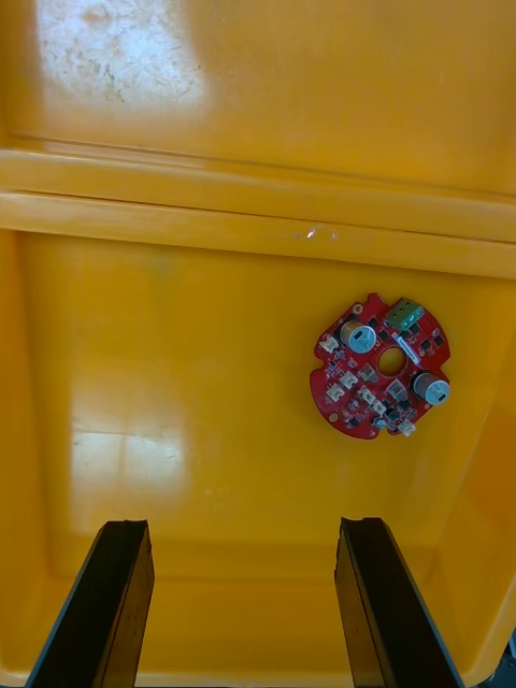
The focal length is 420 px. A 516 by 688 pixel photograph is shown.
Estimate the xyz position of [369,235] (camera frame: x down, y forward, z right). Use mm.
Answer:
(-40, 174, 50)

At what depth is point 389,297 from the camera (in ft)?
0.825

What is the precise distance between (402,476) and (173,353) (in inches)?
7.34

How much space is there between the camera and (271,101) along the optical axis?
0.211 metres

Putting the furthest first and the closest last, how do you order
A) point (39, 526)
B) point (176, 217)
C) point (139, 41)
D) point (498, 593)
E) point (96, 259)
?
point (39, 526)
point (498, 593)
point (96, 259)
point (139, 41)
point (176, 217)

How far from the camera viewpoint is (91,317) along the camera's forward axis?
24.6cm

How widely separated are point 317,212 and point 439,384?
14.2 cm

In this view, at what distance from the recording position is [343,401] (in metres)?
0.259

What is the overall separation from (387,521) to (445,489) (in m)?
0.049

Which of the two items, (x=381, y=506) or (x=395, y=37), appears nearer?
(x=395, y=37)

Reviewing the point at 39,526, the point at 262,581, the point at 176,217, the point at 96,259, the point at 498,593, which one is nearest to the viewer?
the point at 176,217

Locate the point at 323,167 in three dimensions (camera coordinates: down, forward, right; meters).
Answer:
(-0.088, 0.224, 0.040)

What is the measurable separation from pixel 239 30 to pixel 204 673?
374mm

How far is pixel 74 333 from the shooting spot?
0.820 ft

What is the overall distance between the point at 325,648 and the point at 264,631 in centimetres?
4.3

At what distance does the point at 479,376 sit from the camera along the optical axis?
27.6cm

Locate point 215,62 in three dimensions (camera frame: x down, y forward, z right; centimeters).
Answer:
(-13.2, 20.4, -1.6)

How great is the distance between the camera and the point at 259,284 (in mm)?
244

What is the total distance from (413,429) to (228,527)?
5.95 inches

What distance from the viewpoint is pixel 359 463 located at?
29.6cm

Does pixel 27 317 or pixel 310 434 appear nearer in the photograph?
pixel 27 317

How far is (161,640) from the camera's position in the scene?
0.942 ft

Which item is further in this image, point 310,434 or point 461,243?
point 310,434
